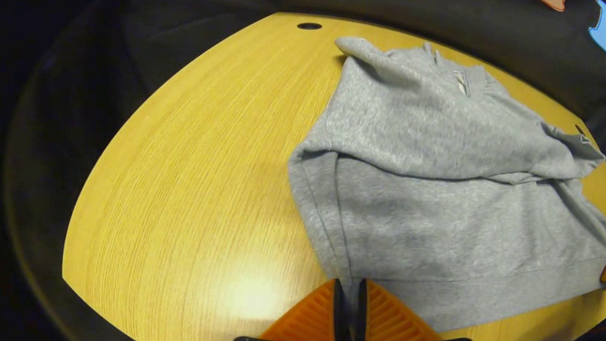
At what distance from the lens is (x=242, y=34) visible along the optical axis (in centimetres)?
37.2

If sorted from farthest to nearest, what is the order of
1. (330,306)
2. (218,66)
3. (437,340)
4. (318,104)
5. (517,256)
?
(218,66)
(318,104)
(517,256)
(330,306)
(437,340)

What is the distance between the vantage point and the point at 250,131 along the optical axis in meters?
0.23

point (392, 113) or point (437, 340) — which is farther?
point (392, 113)

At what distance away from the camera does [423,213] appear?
0.17m

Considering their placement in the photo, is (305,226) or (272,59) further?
(272,59)

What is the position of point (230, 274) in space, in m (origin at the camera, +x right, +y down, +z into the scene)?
(-0.058, 0.084, 0.152)

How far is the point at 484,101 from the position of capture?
265mm

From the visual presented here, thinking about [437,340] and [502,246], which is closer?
[437,340]

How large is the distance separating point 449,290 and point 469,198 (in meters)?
0.10

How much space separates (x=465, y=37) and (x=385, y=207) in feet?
1.65

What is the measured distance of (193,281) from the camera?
0.485ft

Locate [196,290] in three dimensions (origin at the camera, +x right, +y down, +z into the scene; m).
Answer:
(-0.088, 0.098, 0.144)

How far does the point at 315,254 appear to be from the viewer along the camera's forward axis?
0.523 ft

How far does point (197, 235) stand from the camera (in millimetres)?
169

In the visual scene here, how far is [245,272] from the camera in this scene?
0.15m

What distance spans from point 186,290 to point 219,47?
0.40m

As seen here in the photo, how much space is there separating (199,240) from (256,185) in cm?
6.9

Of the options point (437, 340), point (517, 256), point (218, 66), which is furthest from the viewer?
point (218, 66)

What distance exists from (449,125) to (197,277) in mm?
254

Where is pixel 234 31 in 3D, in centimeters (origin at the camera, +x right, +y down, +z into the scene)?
(-18.6, -37.1, 45.3)

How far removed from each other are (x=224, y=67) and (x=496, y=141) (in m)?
0.35

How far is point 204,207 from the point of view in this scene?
183 millimetres
